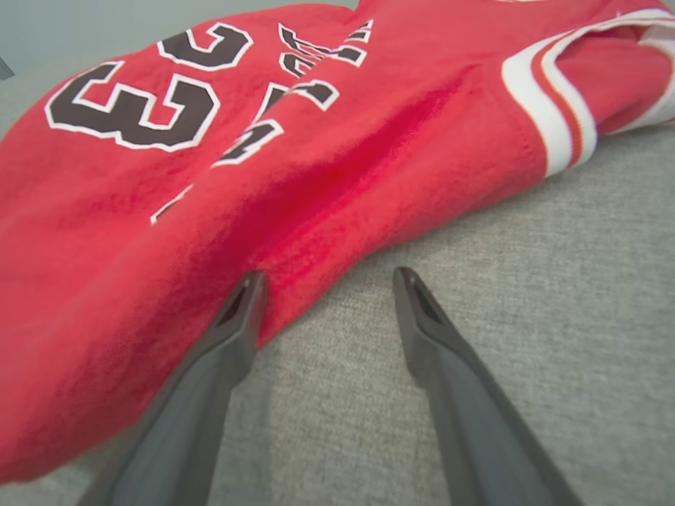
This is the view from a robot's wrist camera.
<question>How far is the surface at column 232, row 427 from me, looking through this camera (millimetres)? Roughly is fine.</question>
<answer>89 mm</answer>
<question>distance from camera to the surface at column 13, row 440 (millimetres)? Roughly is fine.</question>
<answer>75 mm</answer>
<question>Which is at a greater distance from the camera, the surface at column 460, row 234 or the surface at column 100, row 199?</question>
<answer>the surface at column 100, row 199</answer>
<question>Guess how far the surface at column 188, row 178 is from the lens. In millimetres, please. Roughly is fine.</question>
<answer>140 mm</answer>
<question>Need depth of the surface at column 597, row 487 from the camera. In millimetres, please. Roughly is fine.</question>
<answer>71 mm</answer>
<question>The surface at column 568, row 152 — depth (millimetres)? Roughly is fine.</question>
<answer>104 mm</answer>
